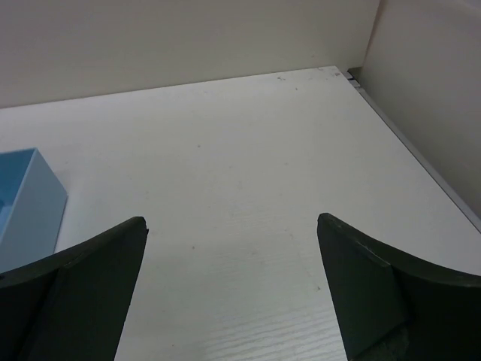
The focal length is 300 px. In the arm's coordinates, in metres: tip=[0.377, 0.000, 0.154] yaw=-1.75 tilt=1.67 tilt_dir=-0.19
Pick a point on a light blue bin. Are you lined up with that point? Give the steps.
Light blue bin: at (26, 202)
Where the gripper would land if it went straight down: (244, 322)
Offset right in the image ≈ -0.189 m
Offset up in the image ≈ 0.082 m
Image right, in the arm's axes = (cos(yaw), sin(yaw)) = (cos(-1.75), sin(-1.75)) = (-0.178, -0.984)
Image up, in the arm's axes = (-sin(yaw), cos(yaw)) = (0.984, -0.178)
Move = offset right × image right + offset up × image up = -0.189 × (-0.178, -0.984) + 0.082 × (0.984, -0.178) = (0.114, 0.171) m
New position = tip + move = (0.377, 0.000) + (0.114, 0.171) = (0.491, 0.171) m
Length of the move = √(0.114² + 0.171²) = 0.206 m
Lined up (within 0.02 m)? 0.206 ≥ 0.02, so no
